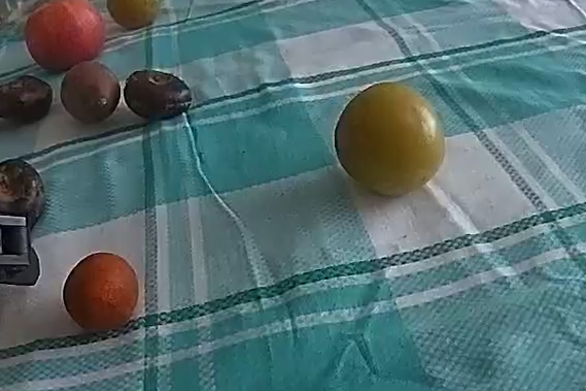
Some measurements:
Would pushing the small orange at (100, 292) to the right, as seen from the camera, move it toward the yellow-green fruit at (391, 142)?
Yes
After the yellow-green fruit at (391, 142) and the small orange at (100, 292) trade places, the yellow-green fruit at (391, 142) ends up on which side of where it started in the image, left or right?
Left
